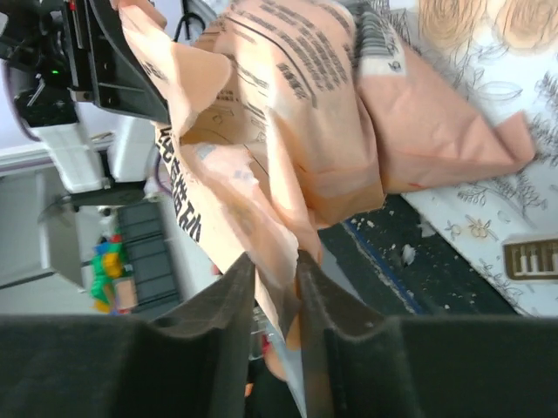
[request] 30 cm — is the point at (277,245) closer than that to the camera?
[reply] yes
[request] Measure how far the point at (321,50) and the point at (465,245) are from each other.
[reply] 12.9 cm
[request] How far apart are the point at (316,219) and the point at (431,23) in real space, point to point?
[reply] 11.5 cm
